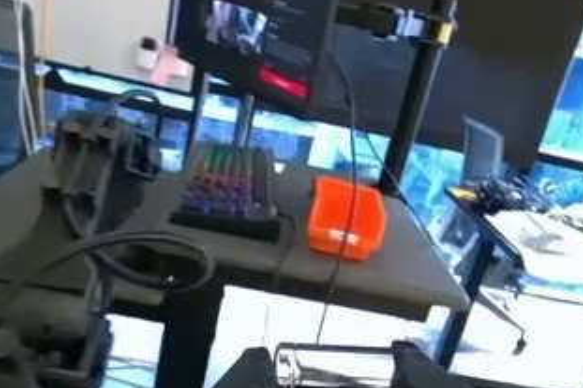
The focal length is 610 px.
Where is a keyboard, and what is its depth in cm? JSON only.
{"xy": [229, 205], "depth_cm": 89.3}
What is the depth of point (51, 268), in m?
0.341
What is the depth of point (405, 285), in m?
0.850
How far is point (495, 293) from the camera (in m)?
3.305
